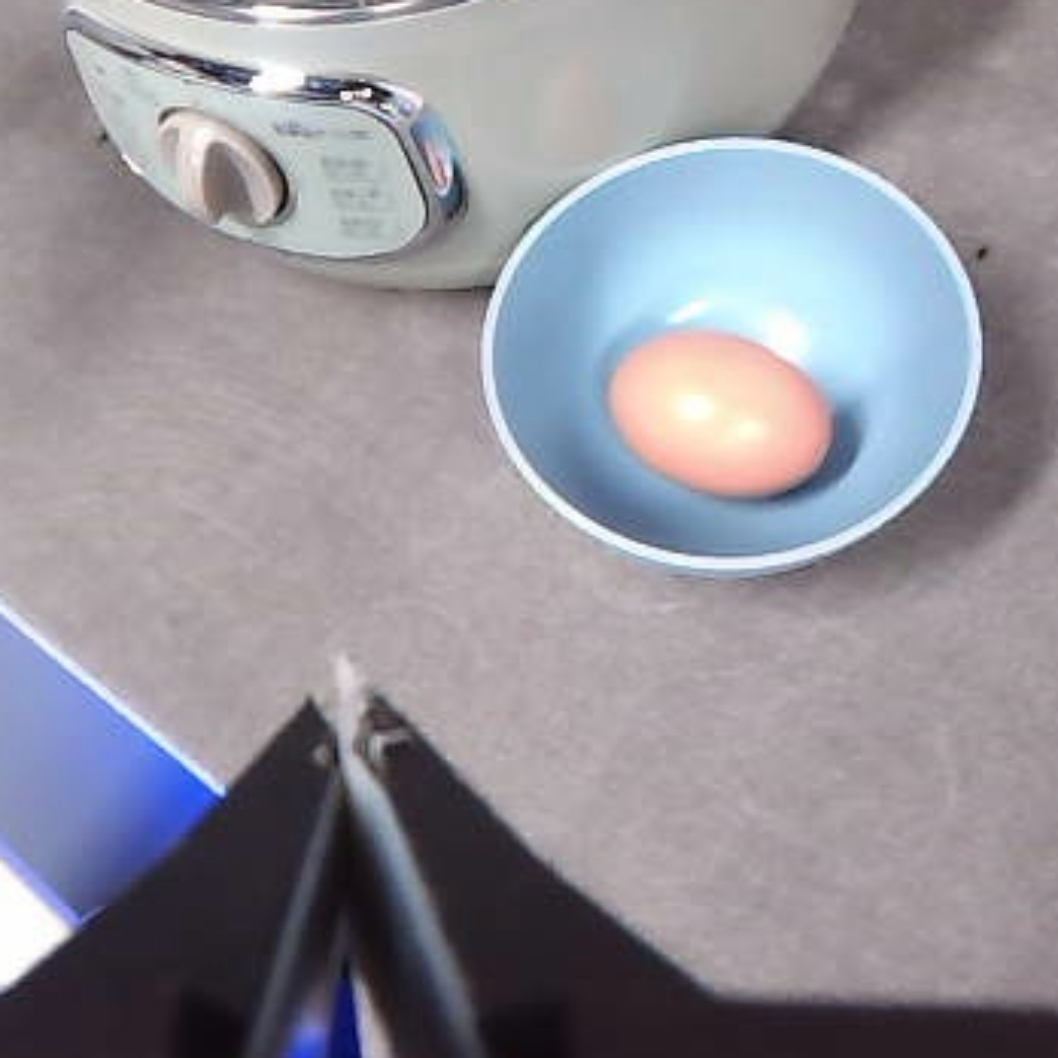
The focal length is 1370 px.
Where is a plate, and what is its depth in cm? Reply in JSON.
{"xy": [570, 408], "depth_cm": 38.5}
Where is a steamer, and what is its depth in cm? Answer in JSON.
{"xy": [570, 74], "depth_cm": 33.8}
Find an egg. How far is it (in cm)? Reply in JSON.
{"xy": [722, 414], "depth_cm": 35.5}
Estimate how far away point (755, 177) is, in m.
0.368
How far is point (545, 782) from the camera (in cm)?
36.6
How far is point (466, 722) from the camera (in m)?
0.378
